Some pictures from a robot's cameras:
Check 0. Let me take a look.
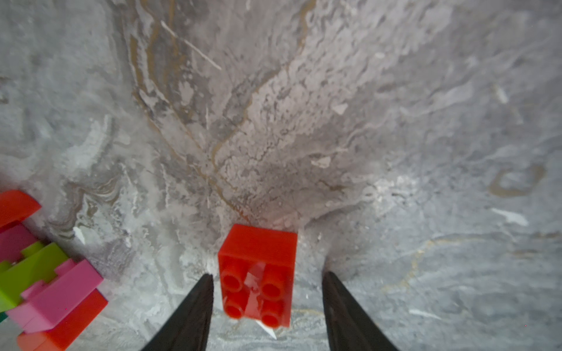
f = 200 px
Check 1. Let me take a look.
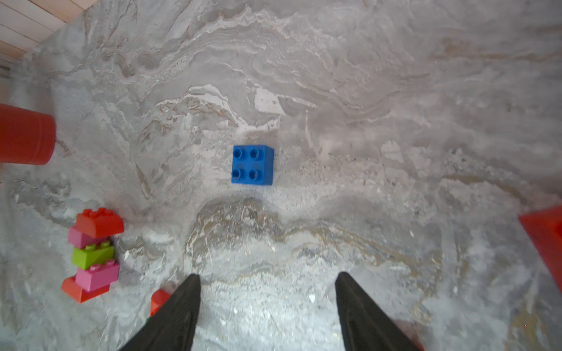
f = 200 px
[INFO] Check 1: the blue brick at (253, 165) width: 3.7 centimeters
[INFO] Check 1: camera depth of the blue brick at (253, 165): 16.8 centimeters
